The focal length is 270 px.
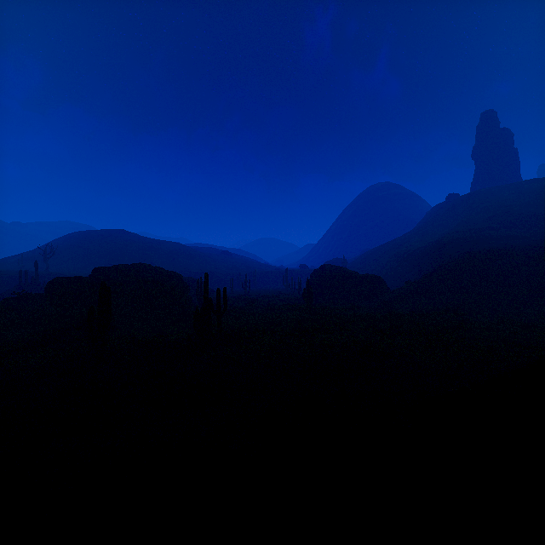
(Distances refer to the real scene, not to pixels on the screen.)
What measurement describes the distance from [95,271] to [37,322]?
850 cm

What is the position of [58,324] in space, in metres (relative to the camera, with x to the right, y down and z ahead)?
(-13.07, 3.20, 16.62)

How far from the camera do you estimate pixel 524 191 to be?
61.3 m

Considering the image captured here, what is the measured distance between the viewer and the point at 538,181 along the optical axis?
212ft

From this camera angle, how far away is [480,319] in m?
20.7

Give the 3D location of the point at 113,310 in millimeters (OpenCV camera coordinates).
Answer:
(-12849, 3066, 22047)

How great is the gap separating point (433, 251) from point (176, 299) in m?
42.4

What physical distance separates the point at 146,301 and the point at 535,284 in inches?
1498

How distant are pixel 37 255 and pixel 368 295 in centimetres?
8096

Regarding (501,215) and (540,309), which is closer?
(540,309)

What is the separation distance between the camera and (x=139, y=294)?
24.0 meters

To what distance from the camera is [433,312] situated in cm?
2450

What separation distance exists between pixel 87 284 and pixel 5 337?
7.49m

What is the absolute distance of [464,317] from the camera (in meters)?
21.9

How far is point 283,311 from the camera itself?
26875mm

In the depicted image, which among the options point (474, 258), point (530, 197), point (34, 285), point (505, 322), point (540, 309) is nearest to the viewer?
point (505, 322)

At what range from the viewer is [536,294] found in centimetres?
2606

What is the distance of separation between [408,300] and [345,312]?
9752mm

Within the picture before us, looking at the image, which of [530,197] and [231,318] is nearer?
[231,318]

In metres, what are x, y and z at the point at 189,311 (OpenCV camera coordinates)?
(-7.35, 3.43, 24.12)

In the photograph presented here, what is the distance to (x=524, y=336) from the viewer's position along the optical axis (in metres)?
15.3

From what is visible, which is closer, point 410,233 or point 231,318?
point 231,318

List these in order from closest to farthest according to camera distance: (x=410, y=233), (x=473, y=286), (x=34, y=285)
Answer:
(x=473, y=286)
(x=34, y=285)
(x=410, y=233)
